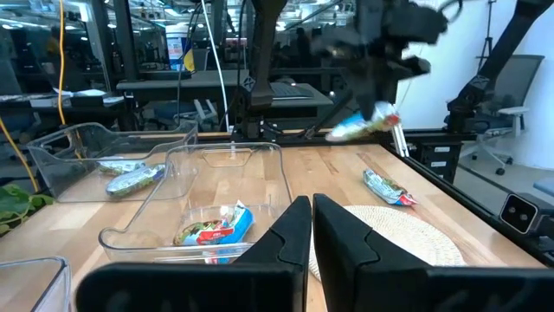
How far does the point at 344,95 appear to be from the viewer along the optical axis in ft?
2.524

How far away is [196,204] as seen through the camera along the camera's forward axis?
48.2cm

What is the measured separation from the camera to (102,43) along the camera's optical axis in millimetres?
1197

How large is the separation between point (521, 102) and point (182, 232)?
133.49 inches

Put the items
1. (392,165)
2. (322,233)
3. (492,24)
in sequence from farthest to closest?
(492,24)
(392,165)
(322,233)

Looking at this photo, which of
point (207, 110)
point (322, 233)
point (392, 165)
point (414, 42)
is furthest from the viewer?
point (207, 110)

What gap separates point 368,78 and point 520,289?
0.357 m

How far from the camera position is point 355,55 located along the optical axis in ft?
1.148

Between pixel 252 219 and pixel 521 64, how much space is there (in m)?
3.242

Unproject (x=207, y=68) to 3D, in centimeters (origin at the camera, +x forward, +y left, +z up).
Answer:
(134.5, 34.8, 43.8)

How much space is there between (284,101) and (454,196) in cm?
70.5

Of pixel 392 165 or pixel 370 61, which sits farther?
pixel 392 165

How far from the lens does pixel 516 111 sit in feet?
8.434

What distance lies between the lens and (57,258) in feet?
1.157

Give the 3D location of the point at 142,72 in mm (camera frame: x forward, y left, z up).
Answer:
(1091, 537, 340)

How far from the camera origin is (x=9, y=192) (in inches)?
17.34

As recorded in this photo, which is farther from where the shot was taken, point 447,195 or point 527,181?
point 527,181

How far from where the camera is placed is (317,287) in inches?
12.09

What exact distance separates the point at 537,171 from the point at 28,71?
464.0 cm

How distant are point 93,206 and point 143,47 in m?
0.836

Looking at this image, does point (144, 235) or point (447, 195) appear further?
point (447, 195)

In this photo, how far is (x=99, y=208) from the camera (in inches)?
18.42

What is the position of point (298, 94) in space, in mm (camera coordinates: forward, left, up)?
(1162, -77, 270)
